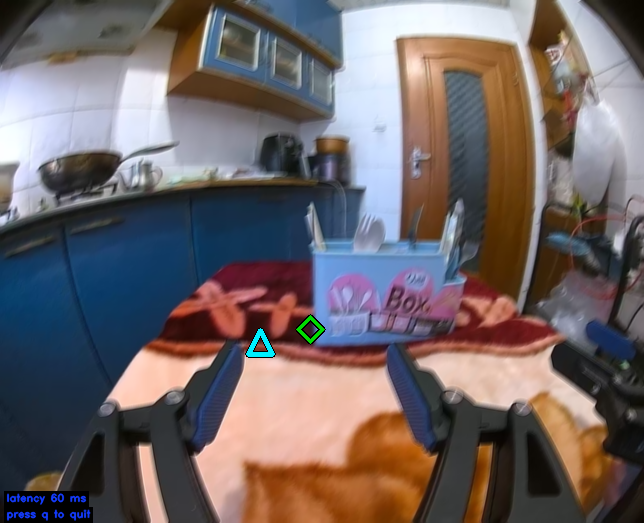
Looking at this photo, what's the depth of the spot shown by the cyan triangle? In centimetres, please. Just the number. 28.0
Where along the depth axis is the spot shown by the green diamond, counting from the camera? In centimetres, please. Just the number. 31.2
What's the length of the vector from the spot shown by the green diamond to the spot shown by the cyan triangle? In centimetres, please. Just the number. 6.6
